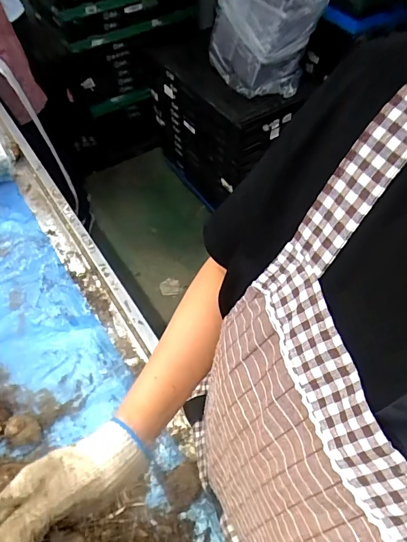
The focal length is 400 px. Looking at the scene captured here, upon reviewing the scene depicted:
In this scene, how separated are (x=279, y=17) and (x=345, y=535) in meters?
1.199

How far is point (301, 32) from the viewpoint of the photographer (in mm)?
1113

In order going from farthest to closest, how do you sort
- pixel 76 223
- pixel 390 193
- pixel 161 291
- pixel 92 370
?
pixel 161 291, pixel 76 223, pixel 92 370, pixel 390 193

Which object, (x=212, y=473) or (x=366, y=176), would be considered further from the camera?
(x=212, y=473)

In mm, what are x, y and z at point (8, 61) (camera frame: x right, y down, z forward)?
(-527, -567, 1105)

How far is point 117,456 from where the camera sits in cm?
33.2

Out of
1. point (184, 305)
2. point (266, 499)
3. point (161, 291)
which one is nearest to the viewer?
point (266, 499)

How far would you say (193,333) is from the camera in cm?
40.2

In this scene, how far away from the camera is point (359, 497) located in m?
0.215

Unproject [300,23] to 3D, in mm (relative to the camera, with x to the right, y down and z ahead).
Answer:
(266, -676, 1091)

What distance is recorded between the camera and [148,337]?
0.615 metres

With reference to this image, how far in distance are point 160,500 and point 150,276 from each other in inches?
45.08

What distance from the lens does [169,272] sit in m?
1.604

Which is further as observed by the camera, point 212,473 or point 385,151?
point 212,473

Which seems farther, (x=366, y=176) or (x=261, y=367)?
(x=261, y=367)

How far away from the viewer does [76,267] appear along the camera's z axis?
2.344ft

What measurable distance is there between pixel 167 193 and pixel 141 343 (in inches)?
46.36

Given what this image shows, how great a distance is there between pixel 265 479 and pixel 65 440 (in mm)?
380

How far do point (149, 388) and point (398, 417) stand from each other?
24.1 centimetres

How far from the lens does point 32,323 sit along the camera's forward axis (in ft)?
2.125

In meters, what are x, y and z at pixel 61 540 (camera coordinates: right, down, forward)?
(-0.115, 0.220, 0.325)

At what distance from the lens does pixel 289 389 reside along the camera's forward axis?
0.258m

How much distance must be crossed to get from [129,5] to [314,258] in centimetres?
135.3
